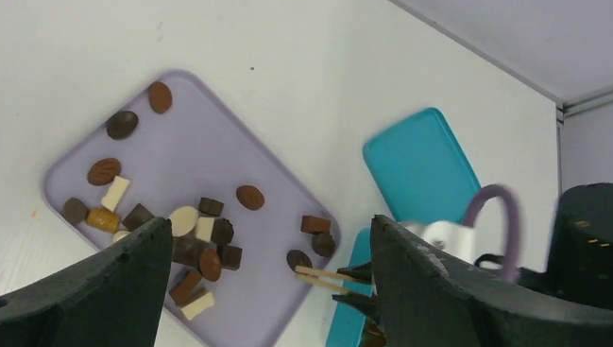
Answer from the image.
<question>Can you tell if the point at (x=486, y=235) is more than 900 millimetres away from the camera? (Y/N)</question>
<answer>N</answer>
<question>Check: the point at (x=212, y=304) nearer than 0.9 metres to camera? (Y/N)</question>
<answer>Y</answer>
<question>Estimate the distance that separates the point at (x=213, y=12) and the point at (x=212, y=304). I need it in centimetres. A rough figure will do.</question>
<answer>37 centimetres</answer>
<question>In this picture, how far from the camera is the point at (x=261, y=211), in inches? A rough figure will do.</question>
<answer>20 inches</answer>
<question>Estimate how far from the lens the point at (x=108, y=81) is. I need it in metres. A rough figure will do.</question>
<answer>0.44 metres</answer>
